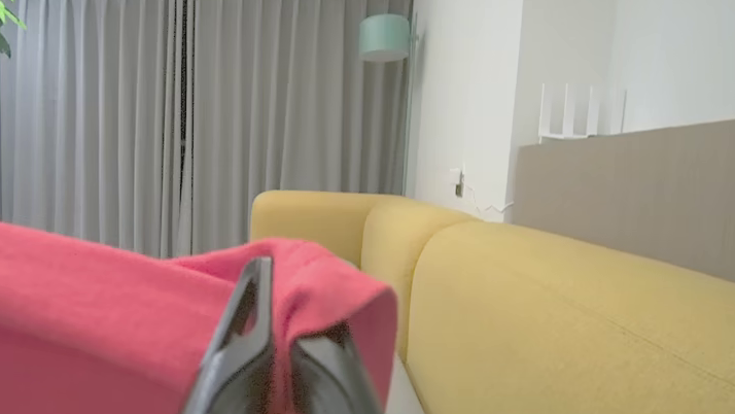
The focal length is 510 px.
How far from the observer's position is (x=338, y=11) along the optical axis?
3.385m

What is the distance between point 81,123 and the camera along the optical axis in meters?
3.235

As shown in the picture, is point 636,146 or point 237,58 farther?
point 237,58

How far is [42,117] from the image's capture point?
3201mm

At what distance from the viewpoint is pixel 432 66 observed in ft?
9.200

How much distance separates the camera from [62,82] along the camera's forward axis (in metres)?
3.209

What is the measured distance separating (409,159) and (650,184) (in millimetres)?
2346

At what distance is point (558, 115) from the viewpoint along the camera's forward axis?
5.101 feet

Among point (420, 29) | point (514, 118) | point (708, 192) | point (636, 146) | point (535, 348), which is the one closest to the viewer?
point (535, 348)

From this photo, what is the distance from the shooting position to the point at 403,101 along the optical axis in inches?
135.72

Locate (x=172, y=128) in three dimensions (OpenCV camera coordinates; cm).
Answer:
(-131.5, -53.9, 330.2)

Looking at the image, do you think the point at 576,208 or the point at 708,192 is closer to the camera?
the point at 708,192

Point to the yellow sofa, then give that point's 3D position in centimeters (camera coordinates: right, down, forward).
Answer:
(649, 395), at (23.5, 16.0, 46.2)

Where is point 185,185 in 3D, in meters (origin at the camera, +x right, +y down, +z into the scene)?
(-1.235, -0.148, 3.330)

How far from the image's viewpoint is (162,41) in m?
3.270

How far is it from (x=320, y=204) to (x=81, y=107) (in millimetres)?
1943

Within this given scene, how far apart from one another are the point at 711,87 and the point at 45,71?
358.1 centimetres

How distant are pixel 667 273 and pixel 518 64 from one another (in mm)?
1087
